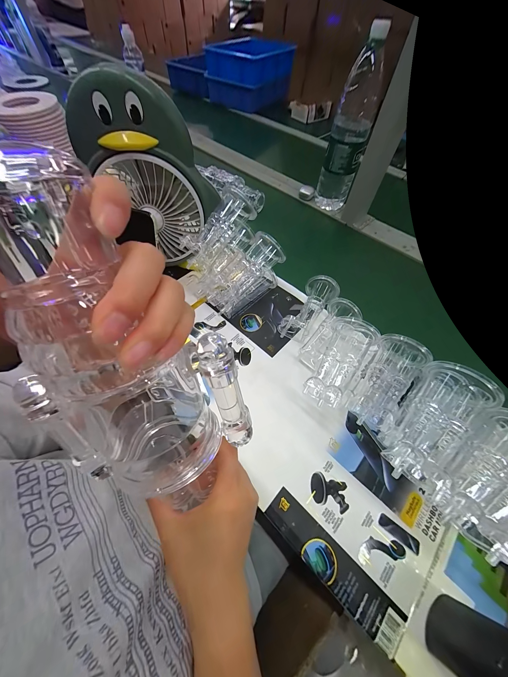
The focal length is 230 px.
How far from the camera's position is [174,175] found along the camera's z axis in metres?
0.375

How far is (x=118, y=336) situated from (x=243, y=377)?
0.304m

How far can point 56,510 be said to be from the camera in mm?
191

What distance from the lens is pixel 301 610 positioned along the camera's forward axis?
1.203 feet

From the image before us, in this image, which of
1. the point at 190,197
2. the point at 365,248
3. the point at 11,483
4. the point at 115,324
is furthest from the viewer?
the point at 365,248

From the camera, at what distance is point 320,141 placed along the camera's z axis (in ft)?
3.325

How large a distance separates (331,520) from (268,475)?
0.314 feet

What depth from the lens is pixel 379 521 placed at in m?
0.301

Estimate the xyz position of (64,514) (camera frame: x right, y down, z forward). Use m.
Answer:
(-0.159, 0.148, 0.193)

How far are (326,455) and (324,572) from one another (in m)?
0.128

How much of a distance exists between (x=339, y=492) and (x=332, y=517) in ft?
0.099

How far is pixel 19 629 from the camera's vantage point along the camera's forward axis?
14.2 cm

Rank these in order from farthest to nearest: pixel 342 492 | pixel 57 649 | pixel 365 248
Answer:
1. pixel 365 248
2. pixel 342 492
3. pixel 57 649

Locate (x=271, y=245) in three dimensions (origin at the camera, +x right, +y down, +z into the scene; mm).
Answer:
(32, -169, 418)

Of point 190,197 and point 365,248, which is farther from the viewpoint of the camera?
point 365,248

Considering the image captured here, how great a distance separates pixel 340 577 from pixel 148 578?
0.725 ft

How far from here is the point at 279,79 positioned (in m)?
0.990

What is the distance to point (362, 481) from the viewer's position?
0.324m

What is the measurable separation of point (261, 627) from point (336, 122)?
1.015 meters

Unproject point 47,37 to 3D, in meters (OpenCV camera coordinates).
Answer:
(-1.317, -1.918, 1.470)

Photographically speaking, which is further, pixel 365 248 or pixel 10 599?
pixel 365 248

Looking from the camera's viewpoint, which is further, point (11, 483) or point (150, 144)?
point (150, 144)

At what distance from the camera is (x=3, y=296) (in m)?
0.091
